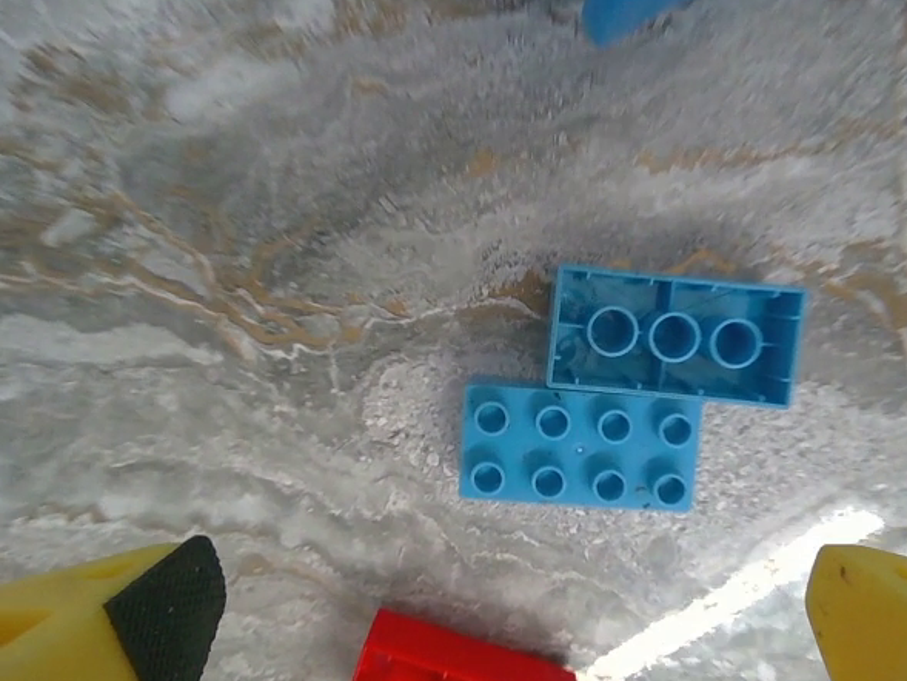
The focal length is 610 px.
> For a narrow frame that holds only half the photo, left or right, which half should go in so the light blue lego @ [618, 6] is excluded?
left
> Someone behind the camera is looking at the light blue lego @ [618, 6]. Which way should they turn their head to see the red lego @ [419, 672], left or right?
left
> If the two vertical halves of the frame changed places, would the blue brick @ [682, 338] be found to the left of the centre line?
yes
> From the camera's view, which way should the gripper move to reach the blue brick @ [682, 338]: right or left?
right
